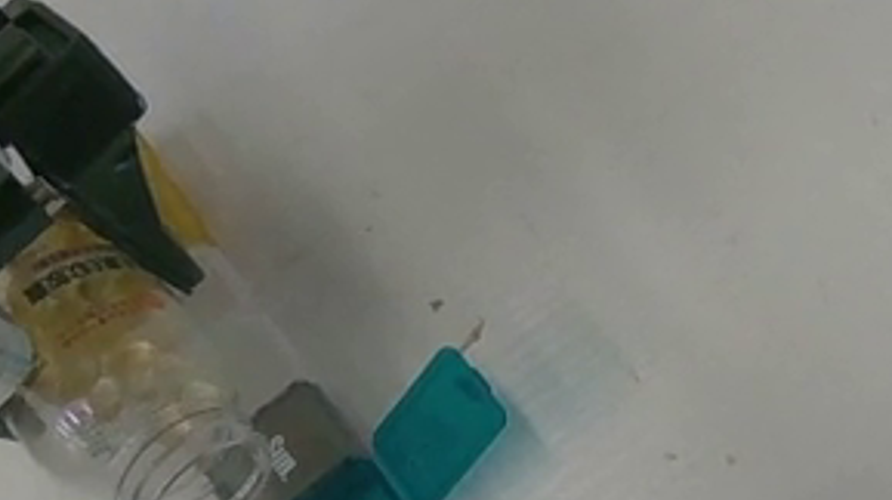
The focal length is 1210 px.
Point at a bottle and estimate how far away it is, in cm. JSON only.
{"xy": [128, 408], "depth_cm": 27.9}
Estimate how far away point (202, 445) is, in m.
0.288
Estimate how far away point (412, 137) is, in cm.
37.9
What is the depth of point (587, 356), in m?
0.346
